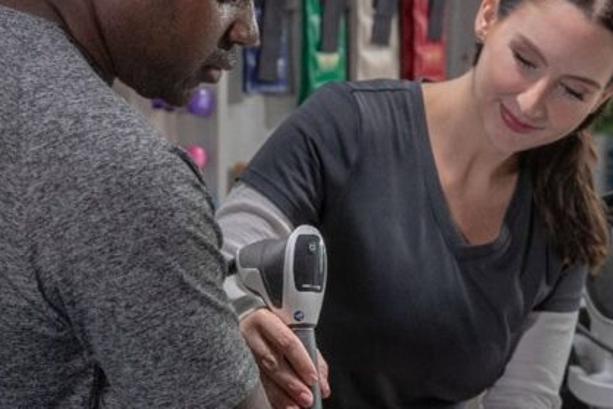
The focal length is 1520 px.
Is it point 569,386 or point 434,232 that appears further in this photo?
point 569,386

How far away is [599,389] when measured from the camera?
224 cm

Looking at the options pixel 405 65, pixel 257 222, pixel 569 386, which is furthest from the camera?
pixel 405 65

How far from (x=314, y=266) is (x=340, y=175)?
37 centimetres

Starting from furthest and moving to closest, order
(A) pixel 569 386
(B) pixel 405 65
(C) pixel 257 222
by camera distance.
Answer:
(B) pixel 405 65, (A) pixel 569 386, (C) pixel 257 222

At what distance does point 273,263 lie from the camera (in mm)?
1354

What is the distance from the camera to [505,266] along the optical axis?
1712 mm

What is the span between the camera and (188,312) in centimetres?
94

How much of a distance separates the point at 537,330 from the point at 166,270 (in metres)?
0.94

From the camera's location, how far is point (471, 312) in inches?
66.7

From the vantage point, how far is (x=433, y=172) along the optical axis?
1718mm

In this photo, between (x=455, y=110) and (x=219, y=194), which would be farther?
(x=219, y=194)

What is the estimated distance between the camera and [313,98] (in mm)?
1757

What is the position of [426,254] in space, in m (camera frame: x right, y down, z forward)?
(0.13, 0.06, 1.69)

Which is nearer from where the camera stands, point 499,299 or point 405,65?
point 499,299

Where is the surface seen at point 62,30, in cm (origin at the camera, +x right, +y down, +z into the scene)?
(-16, -12, 102)

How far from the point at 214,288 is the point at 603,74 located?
84cm

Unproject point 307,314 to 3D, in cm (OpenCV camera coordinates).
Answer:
(0, 10, 135)

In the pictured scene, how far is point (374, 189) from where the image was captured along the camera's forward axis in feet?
5.62

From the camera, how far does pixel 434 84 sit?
182 cm

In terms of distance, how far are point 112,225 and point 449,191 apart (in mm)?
858

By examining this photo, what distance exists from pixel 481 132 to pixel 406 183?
103mm

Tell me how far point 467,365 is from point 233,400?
30.9 inches
